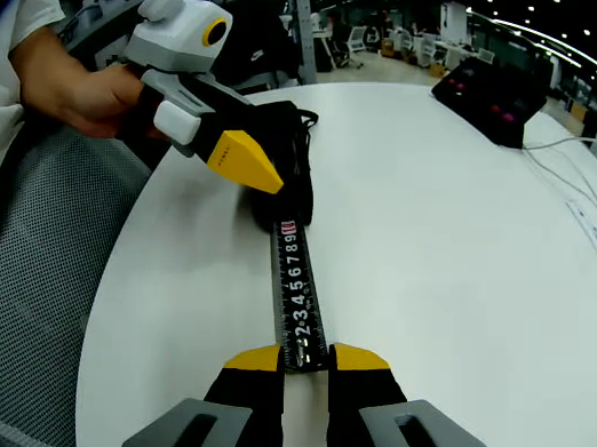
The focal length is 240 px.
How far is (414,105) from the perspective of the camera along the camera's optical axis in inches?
13.62

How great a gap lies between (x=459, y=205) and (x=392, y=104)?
25.3 cm

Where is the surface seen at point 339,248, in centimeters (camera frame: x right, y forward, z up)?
(3.0, 17.5, -1.8)

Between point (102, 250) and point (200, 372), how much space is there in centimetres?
21.0

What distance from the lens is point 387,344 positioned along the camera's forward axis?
0.123 meters

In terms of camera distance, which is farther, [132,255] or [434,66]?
[434,66]

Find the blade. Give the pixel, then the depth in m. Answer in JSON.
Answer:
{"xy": [296, 287], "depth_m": 0.138}

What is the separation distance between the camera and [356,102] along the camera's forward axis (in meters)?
0.373

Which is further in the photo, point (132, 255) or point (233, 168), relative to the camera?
point (132, 255)

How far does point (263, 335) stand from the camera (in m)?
0.137

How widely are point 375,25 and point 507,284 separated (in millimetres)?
5714

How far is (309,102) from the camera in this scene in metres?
0.405

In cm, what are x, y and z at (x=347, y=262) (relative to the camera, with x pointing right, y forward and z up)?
(3.4, 16.6, -2.7)

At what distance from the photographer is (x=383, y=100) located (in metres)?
0.374

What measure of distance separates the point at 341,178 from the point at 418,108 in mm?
243

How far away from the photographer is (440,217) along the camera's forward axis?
178mm

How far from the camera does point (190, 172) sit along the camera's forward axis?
293 millimetres

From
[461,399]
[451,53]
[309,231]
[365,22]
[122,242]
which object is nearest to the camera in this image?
[461,399]
